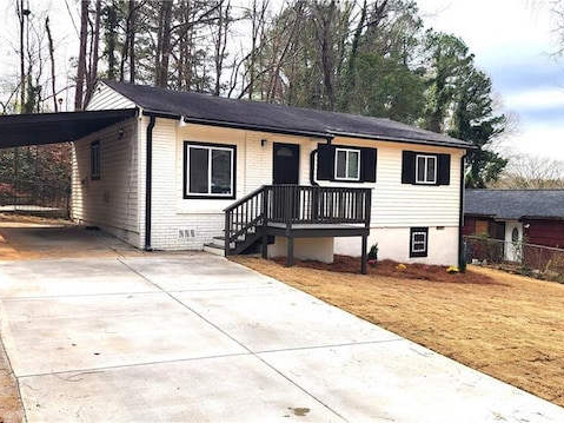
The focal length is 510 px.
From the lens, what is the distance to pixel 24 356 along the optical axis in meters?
4.37

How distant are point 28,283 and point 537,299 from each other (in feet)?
30.7

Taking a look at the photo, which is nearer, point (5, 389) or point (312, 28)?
point (5, 389)

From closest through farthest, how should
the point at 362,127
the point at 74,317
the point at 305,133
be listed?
the point at 74,317, the point at 305,133, the point at 362,127

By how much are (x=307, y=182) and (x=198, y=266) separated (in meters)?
5.17

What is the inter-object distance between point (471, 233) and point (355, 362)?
24299mm

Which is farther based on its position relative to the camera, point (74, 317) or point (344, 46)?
point (344, 46)

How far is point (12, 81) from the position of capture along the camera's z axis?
25397 mm

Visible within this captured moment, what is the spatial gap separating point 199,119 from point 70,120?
2737 mm

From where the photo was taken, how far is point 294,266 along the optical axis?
10.8m

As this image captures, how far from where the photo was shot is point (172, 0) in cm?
2400

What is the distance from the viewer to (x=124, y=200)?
12.3 m

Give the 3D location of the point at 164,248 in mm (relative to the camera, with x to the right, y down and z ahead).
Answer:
(-2663, 824, 11453)

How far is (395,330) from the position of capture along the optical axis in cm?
598

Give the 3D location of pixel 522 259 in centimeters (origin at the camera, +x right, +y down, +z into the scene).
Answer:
(912, 183, 1969)

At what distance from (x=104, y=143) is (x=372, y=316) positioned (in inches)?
398

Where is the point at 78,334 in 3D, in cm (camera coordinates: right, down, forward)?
(-207, 124, 511)

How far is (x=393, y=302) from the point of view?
7.70m

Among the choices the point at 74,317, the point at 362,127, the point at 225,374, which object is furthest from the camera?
the point at 362,127

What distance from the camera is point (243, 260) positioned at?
10.5 meters

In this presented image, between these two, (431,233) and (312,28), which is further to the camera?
(312,28)

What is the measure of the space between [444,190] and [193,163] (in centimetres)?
887

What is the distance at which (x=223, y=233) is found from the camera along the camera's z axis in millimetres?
12142
